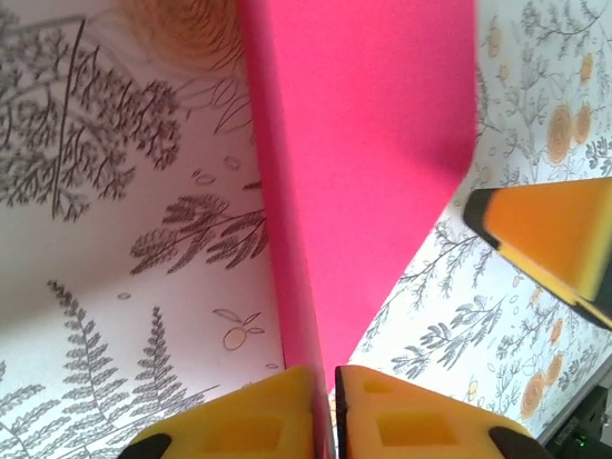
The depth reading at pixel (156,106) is 11.7 cm.
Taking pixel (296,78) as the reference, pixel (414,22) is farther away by 3.0 cm.
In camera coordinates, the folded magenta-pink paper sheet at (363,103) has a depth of 16.2 cm.
